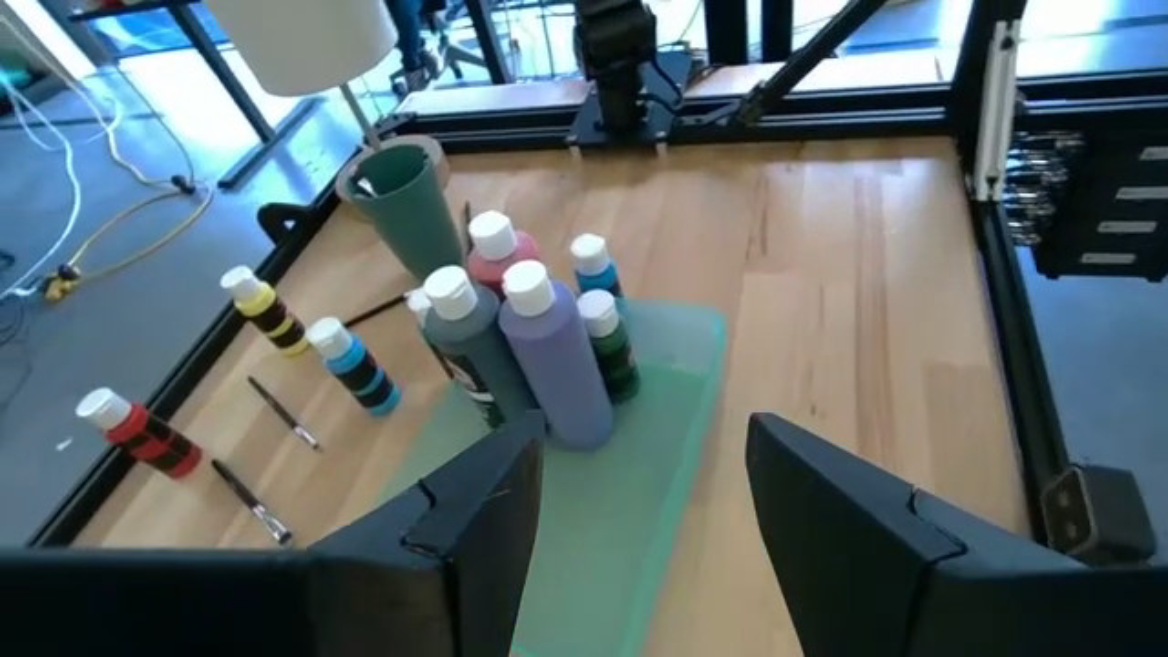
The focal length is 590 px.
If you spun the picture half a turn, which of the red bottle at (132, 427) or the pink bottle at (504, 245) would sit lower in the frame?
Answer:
the pink bottle
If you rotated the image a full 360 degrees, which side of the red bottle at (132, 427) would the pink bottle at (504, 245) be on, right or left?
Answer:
right
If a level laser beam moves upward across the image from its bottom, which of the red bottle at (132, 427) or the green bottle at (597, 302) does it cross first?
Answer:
the red bottle
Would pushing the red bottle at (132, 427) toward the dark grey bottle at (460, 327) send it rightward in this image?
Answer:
yes
